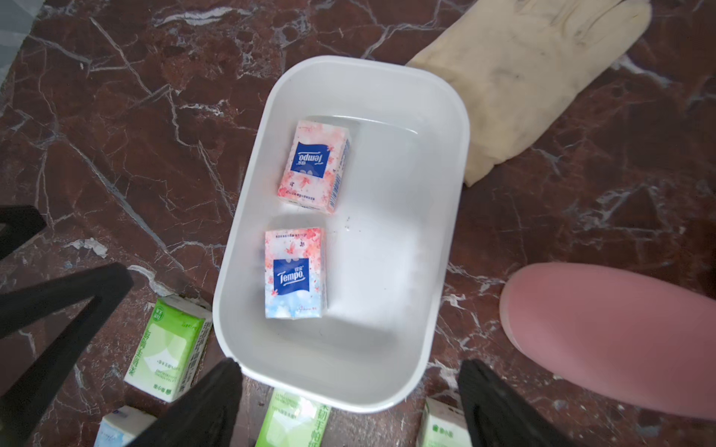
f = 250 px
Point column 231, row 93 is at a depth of 11 inches.
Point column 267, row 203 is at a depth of 9 inches.
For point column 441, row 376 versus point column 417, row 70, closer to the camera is point column 417, row 70.
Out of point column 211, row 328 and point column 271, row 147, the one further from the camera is point column 211, row 328.
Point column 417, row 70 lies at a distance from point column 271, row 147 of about 5 inches.
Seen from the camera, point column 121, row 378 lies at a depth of 10 inches.
